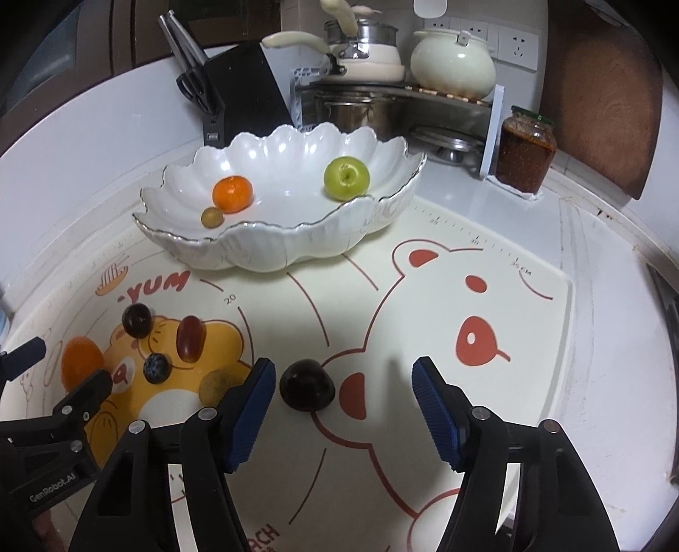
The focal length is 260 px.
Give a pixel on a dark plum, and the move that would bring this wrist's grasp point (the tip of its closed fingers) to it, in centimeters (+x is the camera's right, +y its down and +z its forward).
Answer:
[307, 384], offset (-1.9, 1.0, -0.4)

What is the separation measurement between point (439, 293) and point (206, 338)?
177 millimetres

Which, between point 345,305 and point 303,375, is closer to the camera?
point 303,375

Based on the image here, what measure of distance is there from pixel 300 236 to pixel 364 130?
235mm

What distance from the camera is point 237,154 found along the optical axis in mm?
304

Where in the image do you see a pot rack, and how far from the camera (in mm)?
(453, 98), 295 mm

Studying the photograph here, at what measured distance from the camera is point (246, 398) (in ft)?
0.262

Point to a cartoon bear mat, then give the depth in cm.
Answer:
(467, 297), 19.1 cm

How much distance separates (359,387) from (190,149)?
19.54 inches

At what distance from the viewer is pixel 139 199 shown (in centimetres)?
33.9

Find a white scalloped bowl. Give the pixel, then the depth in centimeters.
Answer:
[271,251], 15.2 centimeters

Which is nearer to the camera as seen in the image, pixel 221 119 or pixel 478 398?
pixel 478 398

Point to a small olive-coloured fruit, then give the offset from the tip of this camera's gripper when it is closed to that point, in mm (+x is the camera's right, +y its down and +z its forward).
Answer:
(211, 216), offset (-134, -113, 104)

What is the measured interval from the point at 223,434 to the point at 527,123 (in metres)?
0.490

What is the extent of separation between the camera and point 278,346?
0.536ft

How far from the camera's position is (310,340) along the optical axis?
16.7cm

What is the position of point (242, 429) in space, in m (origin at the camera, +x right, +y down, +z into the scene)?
(-0.032, 0.044, 0.071)

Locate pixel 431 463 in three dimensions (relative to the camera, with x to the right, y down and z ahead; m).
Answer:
(0.047, 0.090, 0.111)

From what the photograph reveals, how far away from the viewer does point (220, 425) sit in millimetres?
67

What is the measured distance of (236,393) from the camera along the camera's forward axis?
0.082 meters

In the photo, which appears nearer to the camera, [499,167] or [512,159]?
[512,159]

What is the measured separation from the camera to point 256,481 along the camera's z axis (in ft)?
0.343
